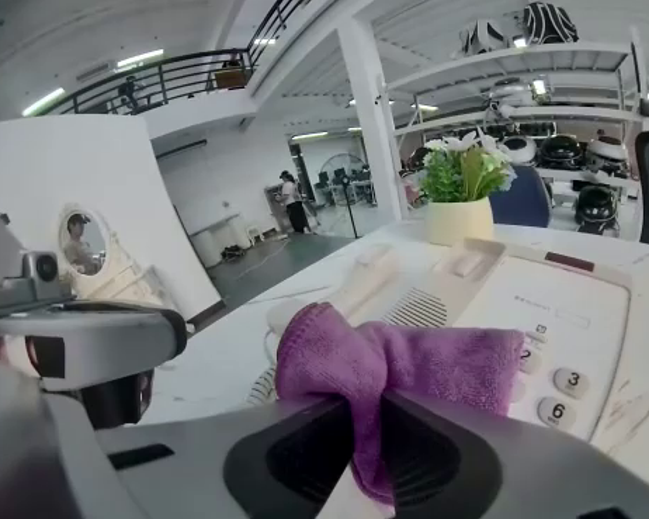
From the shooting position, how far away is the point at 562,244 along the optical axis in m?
0.214

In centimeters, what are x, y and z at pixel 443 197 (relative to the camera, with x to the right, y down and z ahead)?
(20.0, -11.2, 32.5)

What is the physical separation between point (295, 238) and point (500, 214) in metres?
3.825

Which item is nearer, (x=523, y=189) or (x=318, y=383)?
(x=318, y=383)

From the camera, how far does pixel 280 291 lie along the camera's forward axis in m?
0.393

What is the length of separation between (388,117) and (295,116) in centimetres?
397.7

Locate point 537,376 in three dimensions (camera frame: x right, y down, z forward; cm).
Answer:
(10.6, 5.8, 6.4)

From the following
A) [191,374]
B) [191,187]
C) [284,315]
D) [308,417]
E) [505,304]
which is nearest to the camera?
[308,417]

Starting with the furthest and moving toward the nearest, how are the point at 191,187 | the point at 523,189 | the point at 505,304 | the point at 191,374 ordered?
the point at 191,187
the point at 523,189
the point at 191,374
the point at 505,304

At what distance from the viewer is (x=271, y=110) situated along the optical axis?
13.843 ft

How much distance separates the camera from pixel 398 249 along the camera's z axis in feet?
1.293

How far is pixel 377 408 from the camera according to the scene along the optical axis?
0.082 metres

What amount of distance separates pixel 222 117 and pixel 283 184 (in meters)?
2.004

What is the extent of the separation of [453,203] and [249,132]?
5433mm

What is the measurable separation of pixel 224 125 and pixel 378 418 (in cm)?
516.5

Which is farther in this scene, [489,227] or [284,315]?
[489,227]

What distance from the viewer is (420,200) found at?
4.751 m

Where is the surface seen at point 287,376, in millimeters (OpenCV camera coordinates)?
(-20, 57, 97)

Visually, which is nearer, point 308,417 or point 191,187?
point 308,417

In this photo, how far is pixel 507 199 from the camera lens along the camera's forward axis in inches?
28.18

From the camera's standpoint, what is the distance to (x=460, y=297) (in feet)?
0.443

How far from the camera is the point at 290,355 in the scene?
0.331 ft

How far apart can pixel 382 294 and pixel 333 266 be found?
0.165m
